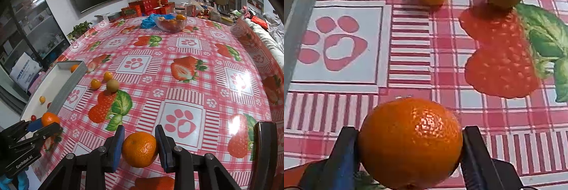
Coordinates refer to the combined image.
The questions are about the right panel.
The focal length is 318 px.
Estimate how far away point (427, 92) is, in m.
0.183
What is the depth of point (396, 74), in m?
0.190
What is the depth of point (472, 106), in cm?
17.8
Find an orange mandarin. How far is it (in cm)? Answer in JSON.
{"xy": [411, 143], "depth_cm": 10.0}
